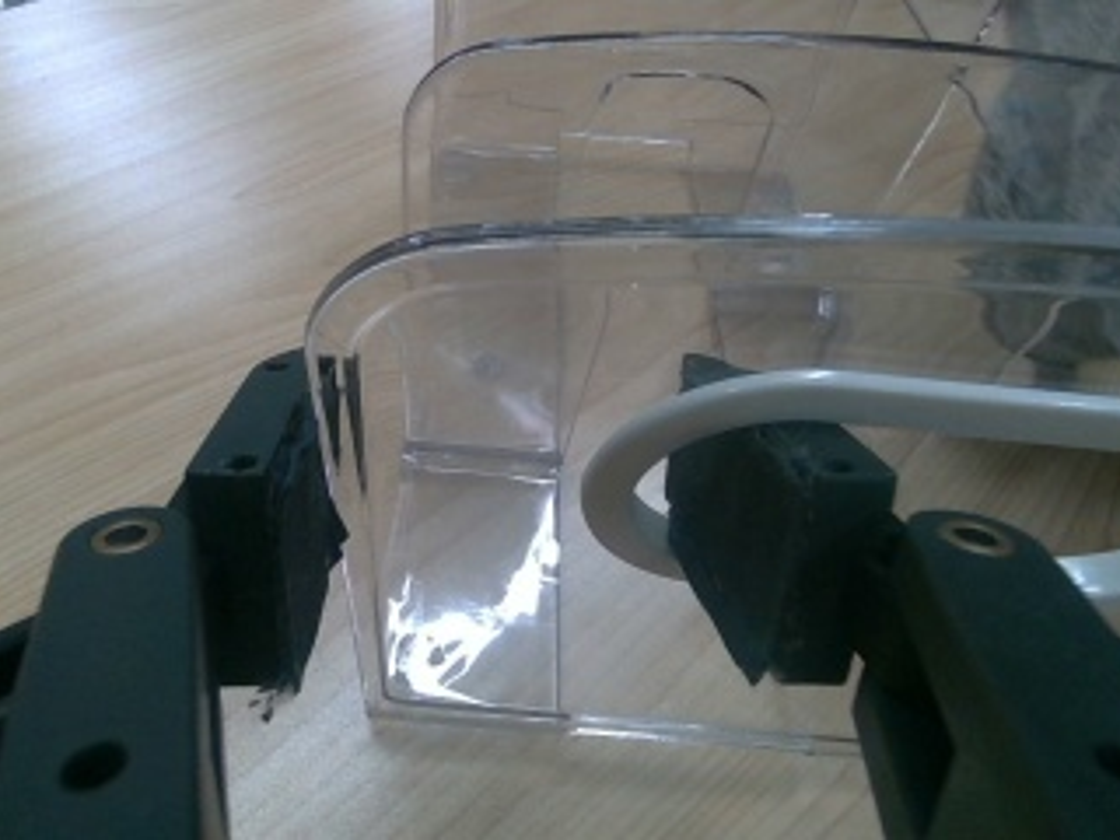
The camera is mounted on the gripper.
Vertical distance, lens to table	18.9 cm.
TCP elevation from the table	10.6 cm.
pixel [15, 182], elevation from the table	0.0 cm.
